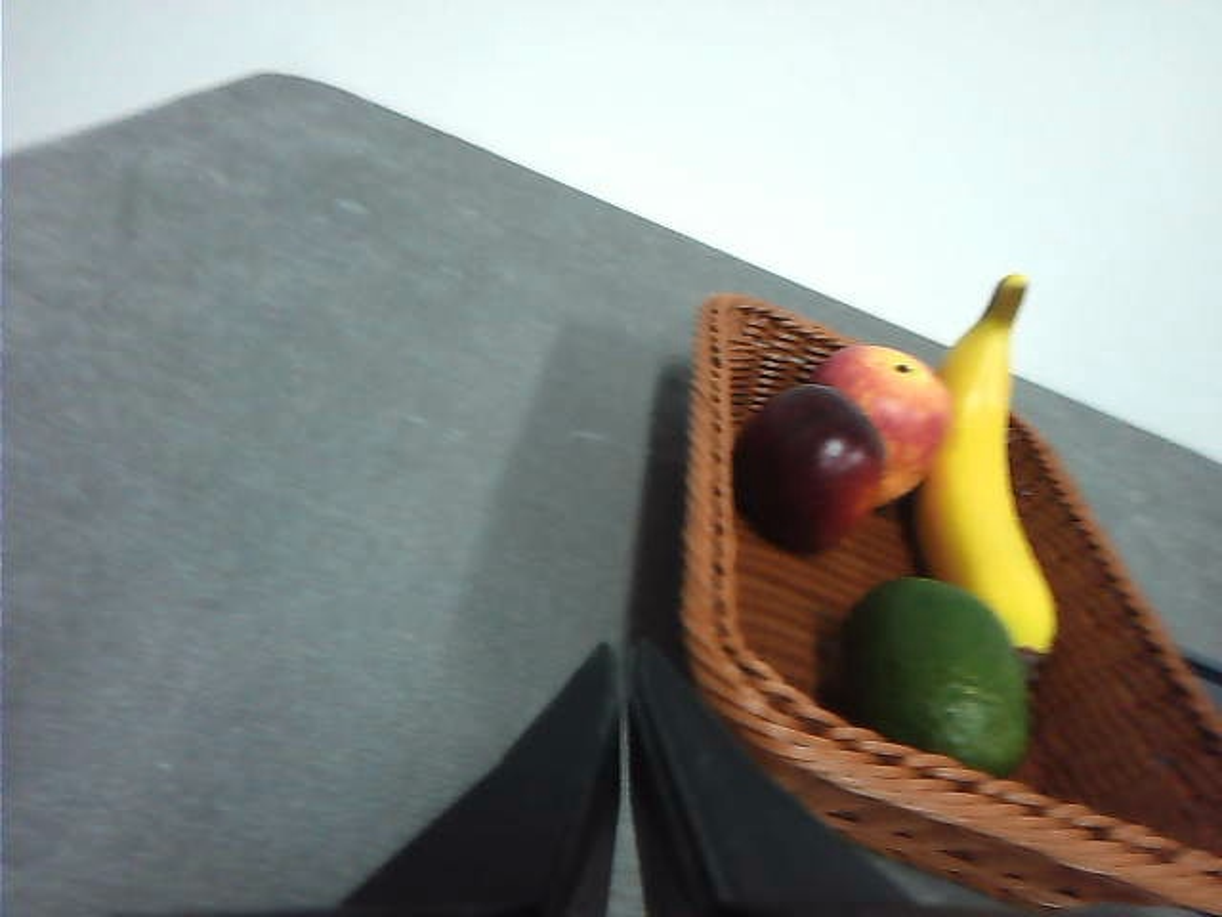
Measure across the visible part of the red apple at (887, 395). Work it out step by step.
True span ≈ 6.6 cm
Opposite edges: (864, 344), (923, 473)
Span in pixels = √((923 − 864)² + (473 − 344)²) = 142 px
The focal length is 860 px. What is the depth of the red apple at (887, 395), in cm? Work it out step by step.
Distance from the camera = focal length × true span ÷ span in pixels = 860 × 6.6 ÷ 142 = 40.0 cm
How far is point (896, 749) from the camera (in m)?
0.220
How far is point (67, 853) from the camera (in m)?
0.187
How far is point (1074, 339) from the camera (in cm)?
74.0
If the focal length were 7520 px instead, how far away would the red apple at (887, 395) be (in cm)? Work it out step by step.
Distance from the camera = focal length × true span ÷ span in pixels = 7520 × 6.6 ÷ 142 = 349.5 cm
